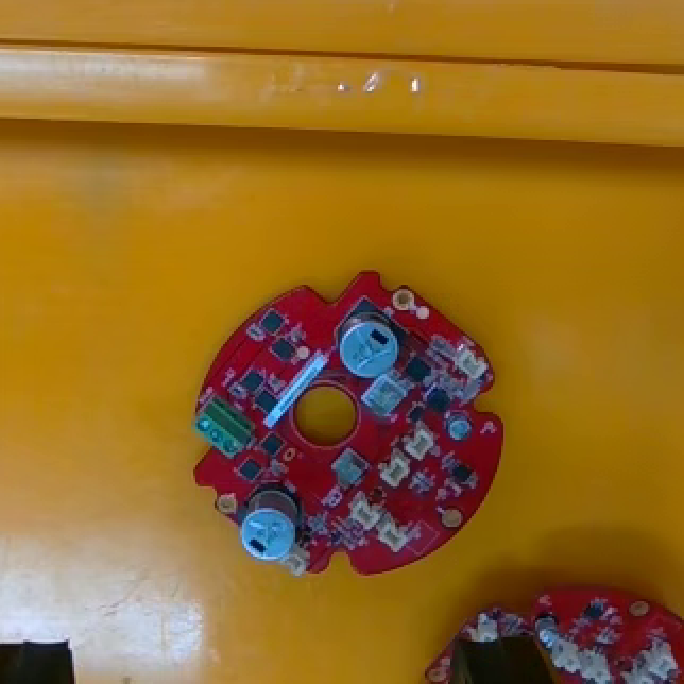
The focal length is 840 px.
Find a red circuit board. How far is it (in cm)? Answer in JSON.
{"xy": [400, 479], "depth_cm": 24.7}
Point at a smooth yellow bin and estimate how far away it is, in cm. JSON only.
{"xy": [13, 230], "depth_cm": 24.6}
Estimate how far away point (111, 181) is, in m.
0.243
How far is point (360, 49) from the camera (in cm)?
17.3
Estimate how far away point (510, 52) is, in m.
0.174
